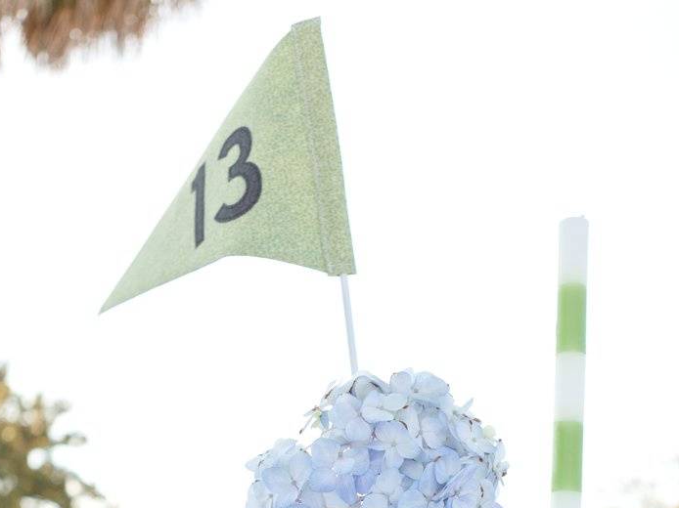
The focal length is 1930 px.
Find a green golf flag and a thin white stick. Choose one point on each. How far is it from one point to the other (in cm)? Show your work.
Green golf flag: pixel (259, 180), depth: about 128.5 cm
Thin white stick: pixel (349, 324), depth: about 119.5 cm
Difference across the image: about 11.2 cm
Depth difference = 128.5 - 119.5 = 9.0 cm
Total distance = sqrt(difference across the image^2 + depth difference^2) = sqrt(11.2^2 + 9.0^2) = 14.4 cm
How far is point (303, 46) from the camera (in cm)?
132.4
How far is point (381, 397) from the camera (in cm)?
106.8
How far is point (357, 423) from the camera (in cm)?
106.2
